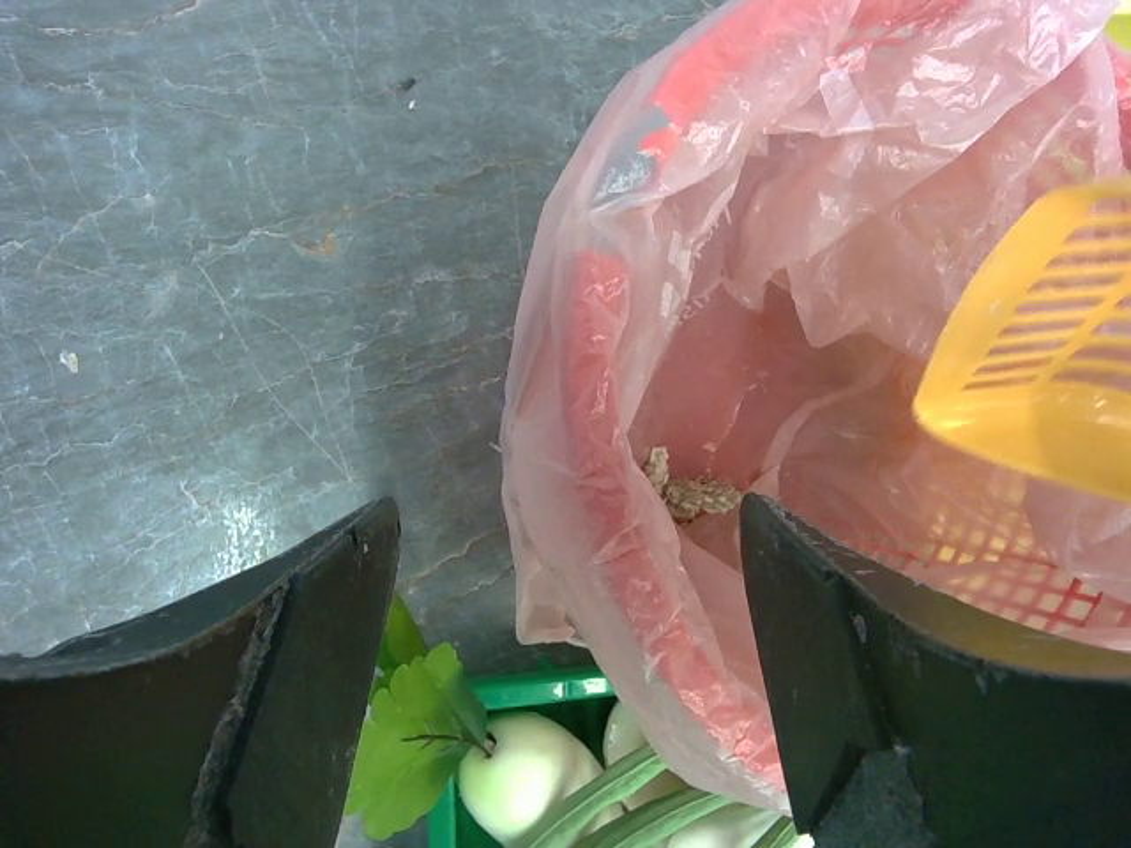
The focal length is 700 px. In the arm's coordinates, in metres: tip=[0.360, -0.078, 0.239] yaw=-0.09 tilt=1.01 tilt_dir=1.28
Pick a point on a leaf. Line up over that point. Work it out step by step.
Leaf: pixel (402, 772)
Going straight down, the gripper lands at: (550, 515)
Error right in the image ≈ -0.026 m
Error up in the image ≈ -0.097 m
Image right, in the arm's axes = (cos(yaw), sin(yaw)) = (cos(-0.09), sin(-0.09)) = (0.996, -0.090)
Image up, in the arm's axes = (-sin(yaw), cos(yaw)) = (0.090, 0.996)
Move = error right * image right + error up * image up = -0.026 * (0.996, -0.090) + (-0.097) * (0.090, 0.996) = (-0.035, -0.094) m
Target = tip + move = (0.360, -0.078) + (-0.035, -0.094) = (0.325, -0.172) m
Distance to move = sqrt((-0.035)^2 + (-0.094)^2) = 0.100 m
Lined up before moving (within 0.02 m)? 0.100 >= 0.02, so no
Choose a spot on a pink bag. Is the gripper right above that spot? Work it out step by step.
Pink bag: pixel (771, 219)
Going straight down, the gripper lands at: (550, 515)
Error right in the image ≈ 0.098 m
Error up in the image ≈ 0.104 m
Image right, in the arm's axes = (cos(yaw), sin(yaw)) = (cos(-0.09), sin(-0.09)) = (0.996, -0.090)
Image up, in the arm's axes = (-sin(yaw), cos(yaw)) = (0.090, 0.996)
Move = error right * image right + error up * image up = 0.098 * (0.996, -0.090) + 0.104 * (0.090, 0.996) = (0.107, 0.095) m
Target = tip + move = (0.360, -0.078) + (0.107, 0.095) = (0.467, 0.017) m
Distance to move = sqrt(0.107^2 + 0.095^2) = 0.143 m
Lined up (within 0.02 m)? 0.143 >= 0.02, so no
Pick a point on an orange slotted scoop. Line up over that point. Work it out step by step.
Orange slotted scoop: pixel (986, 387)
Going straight down, the gripper lands at: (550, 515)
Error right in the image ≈ 0.127 m
Error up in the image ≈ 0.034 m
Image right, in the arm's axes = (cos(yaw), sin(yaw)) = (cos(-0.09), sin(-0.09)) = (0.996, -0.090)
Image up, in the arm's axes = (-sin(yaw), cos(yaw)) = (0.090, 0.996)
Move = error right * image right + error up * image up = 0.127 * (0.996, -0.090) + 0.034 * (0.090, 0.996) = (0.130, 0.022) m
Target = tip + move = (0.360, -0.078) + (0.130, 0.022) = (0.490, -0.056) m
Distance to move = sqrt(0.130^2 + 0.022^2) = 0.132 m
Lined up before moving (within 0.02 m)? 0.132 >= 0.02, so no
